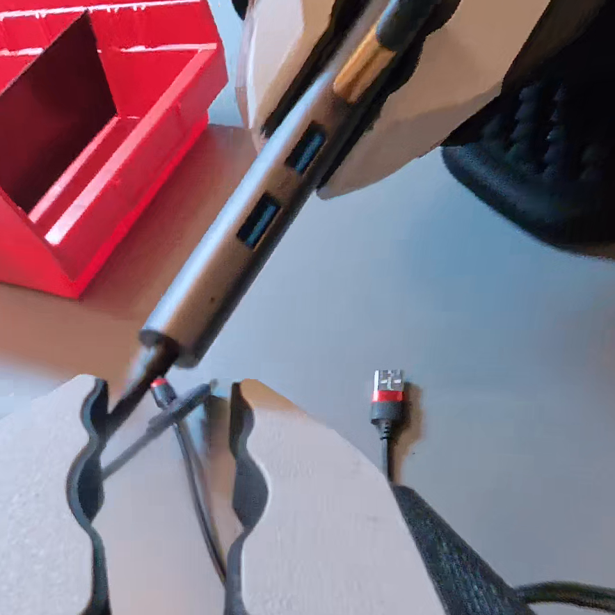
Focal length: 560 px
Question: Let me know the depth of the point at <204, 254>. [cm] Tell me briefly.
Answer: About 12.8 centimeters from the camera.

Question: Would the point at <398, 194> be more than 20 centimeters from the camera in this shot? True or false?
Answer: True

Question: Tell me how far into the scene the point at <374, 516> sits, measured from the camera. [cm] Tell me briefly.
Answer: 8.8 centimeters, roughly.

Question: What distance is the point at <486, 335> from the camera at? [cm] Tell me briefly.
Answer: Roughly 29.7 centimeters.

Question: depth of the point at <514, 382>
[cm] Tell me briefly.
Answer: 27.8 centimeters.

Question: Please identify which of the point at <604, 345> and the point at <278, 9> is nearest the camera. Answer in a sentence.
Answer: The point at <278, 9> is nearer the lens.

